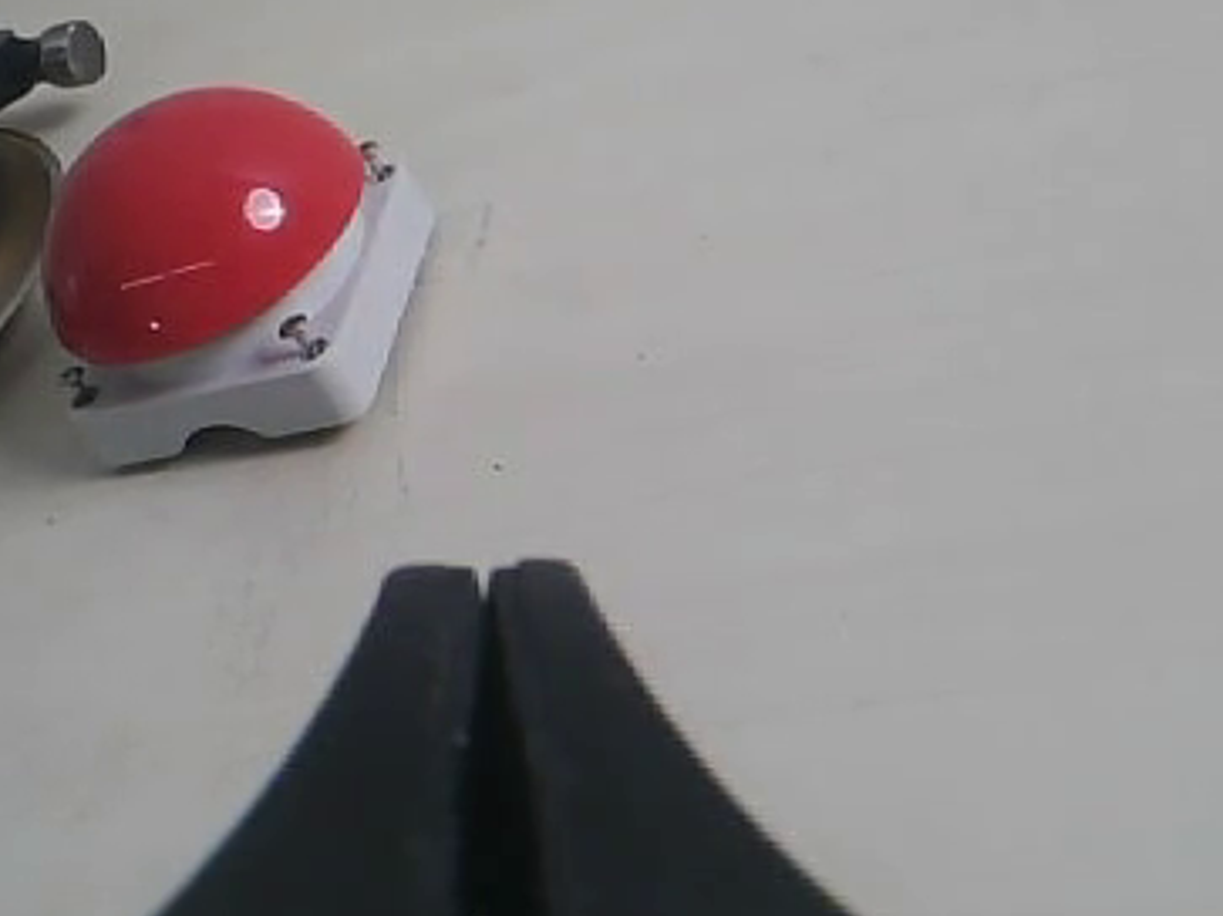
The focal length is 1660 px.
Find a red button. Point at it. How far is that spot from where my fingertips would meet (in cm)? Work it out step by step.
Where the fingertips would meet: at (489, 692), depth ≈ 12.0 cm
Red button: at (213, 197), depth ≈ 41.1 cm
Forward = object depth − fingertip depth = 41.1 − 12.0 = 29.1 cm
Right of the fingertips ≈ -6.4 cm
Down from the fingertips ≈ -4.1 cm
Total distance = √(forward² + right² + down²) = √(29.1² + (-6.4)² + (-4.1)²) = 30.1 cm
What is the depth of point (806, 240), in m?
0.41
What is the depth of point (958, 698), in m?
0.29
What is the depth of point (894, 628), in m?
0.31
